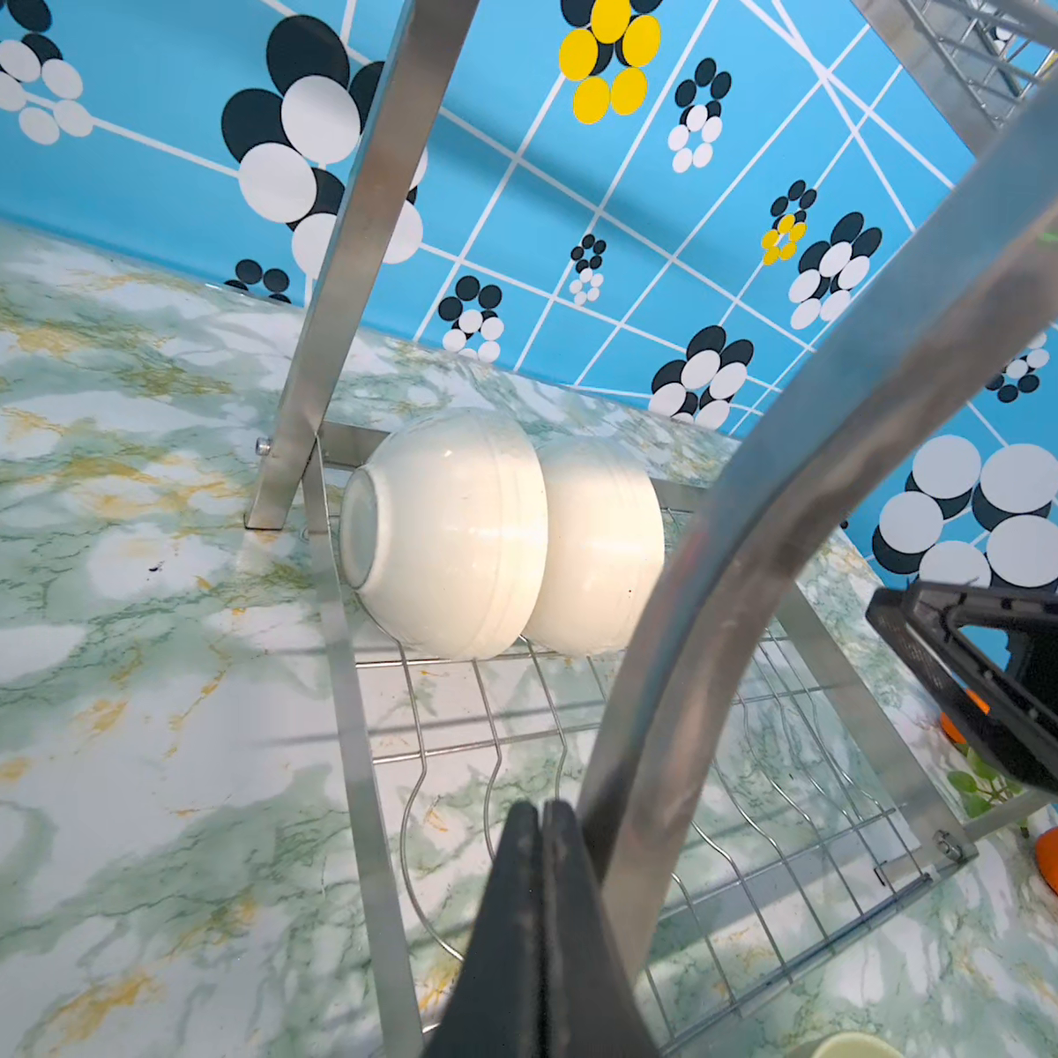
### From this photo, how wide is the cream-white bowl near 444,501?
9.8 centimeters wide.

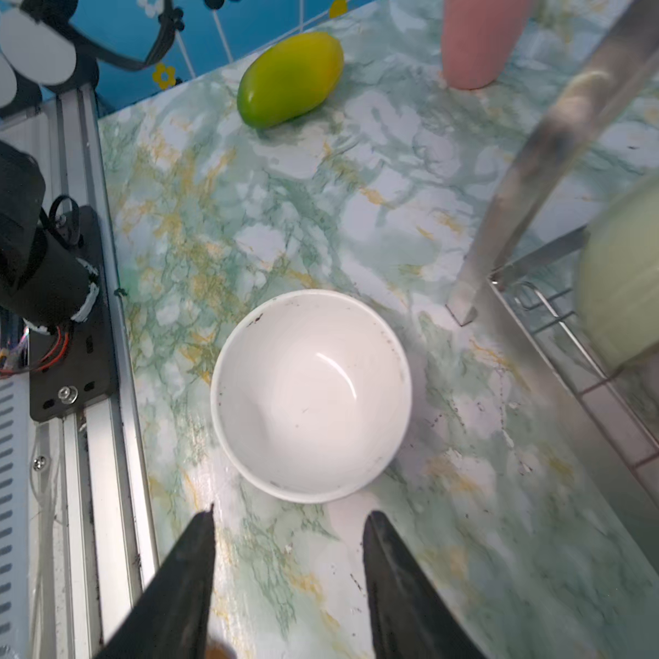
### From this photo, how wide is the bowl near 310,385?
11.6 centimeters wide.

